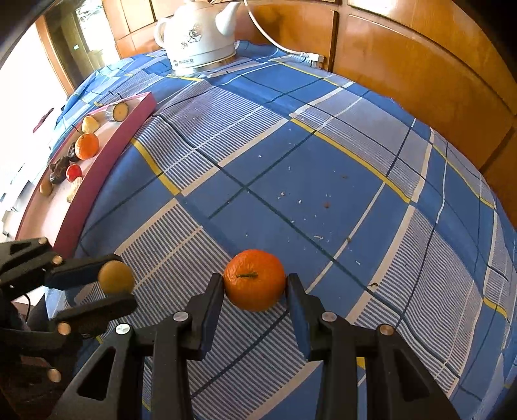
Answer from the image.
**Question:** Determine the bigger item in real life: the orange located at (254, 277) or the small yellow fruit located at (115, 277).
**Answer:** the orange

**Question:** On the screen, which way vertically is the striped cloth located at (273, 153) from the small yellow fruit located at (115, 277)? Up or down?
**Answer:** up

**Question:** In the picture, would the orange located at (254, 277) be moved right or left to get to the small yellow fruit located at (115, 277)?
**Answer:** left

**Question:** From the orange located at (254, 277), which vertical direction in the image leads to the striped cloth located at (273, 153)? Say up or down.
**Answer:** up

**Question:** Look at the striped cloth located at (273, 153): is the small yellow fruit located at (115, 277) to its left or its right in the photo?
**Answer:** left

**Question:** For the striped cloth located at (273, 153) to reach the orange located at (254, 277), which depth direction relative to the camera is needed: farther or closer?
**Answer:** closer

